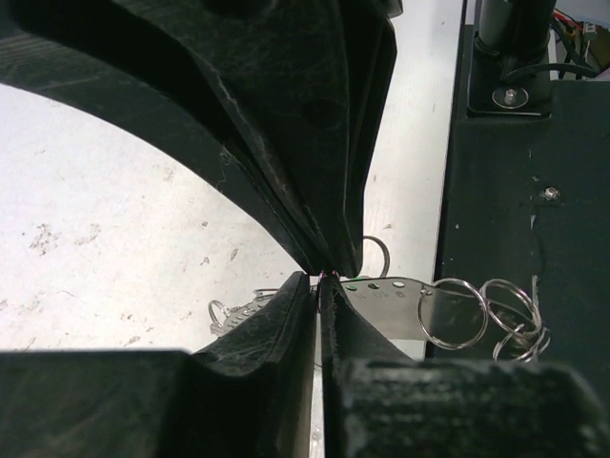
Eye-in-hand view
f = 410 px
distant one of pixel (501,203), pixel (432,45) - pixel (432,45)
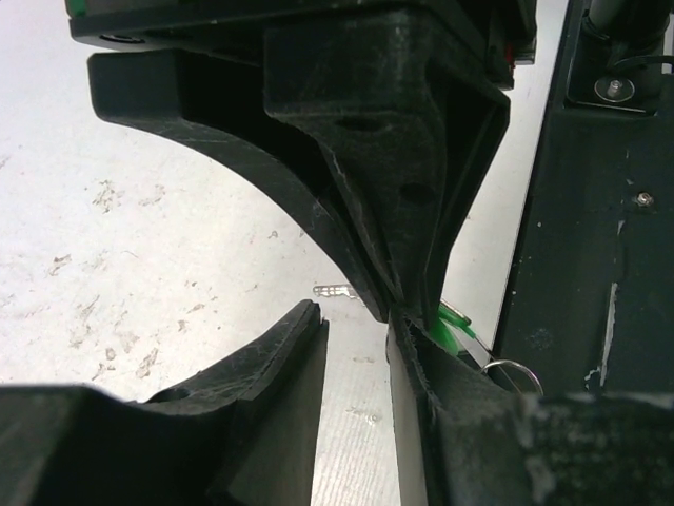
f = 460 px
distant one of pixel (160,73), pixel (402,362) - pixel (402,362)
